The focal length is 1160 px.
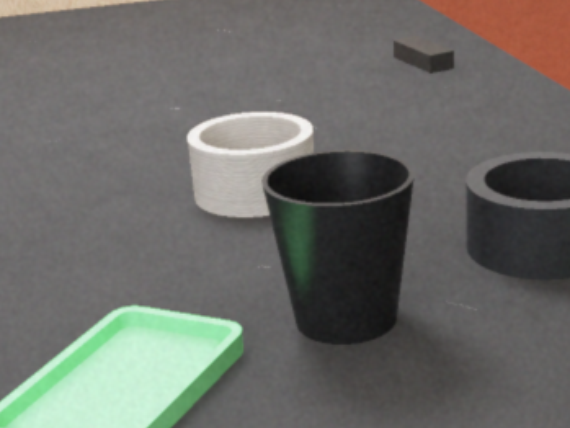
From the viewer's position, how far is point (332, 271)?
0.632 meters

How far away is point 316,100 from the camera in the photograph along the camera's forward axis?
108.2cm

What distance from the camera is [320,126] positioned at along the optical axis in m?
1.012

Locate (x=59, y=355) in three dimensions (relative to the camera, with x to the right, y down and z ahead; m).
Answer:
(-0.124, 0.078, 0.645)

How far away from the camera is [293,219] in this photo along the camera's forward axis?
0.625 metres

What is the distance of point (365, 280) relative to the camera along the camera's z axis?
636 mm

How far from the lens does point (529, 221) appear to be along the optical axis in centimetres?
70.0

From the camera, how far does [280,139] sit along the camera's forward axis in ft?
2.946

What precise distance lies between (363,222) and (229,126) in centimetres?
29.9

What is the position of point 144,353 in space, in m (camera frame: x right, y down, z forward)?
(-0.079, 0.079, 0.660)

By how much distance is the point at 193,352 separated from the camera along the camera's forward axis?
65.7 centimetres

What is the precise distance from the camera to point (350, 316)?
25.47 inches

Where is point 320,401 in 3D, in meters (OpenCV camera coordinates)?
(0.019, 0.098, 0.604)

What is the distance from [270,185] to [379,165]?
0.068 meters
